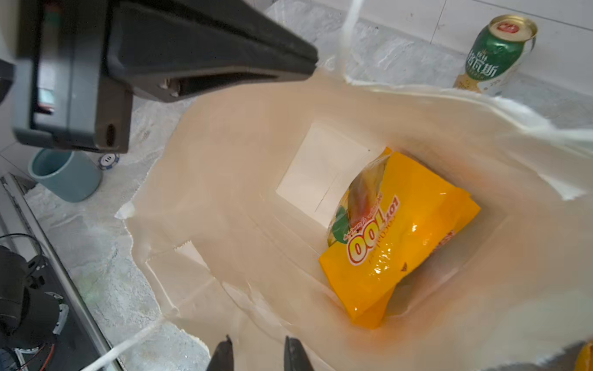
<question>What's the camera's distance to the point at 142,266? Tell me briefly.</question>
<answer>The point at 142,266 lies at roughly 0.167m from the camera.</answer>
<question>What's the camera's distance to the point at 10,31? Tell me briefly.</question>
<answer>The point at 10,31 lies at roughly 0.075m from the camera.</answer>
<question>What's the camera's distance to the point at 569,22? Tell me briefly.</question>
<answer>The point at 569,22 lies at roughly 0.494m from the camera.</answer>
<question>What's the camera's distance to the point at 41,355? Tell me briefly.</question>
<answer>The point at 41,355 lies at roughly 0.321m from the camera.</answer>
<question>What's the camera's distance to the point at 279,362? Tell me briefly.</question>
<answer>The point at 279,362 lies at roughly 0.177m from the camera.</answer>
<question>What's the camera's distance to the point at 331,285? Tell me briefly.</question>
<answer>The point at 331,285 lies at roughly 0.303m from the camera.</answer>
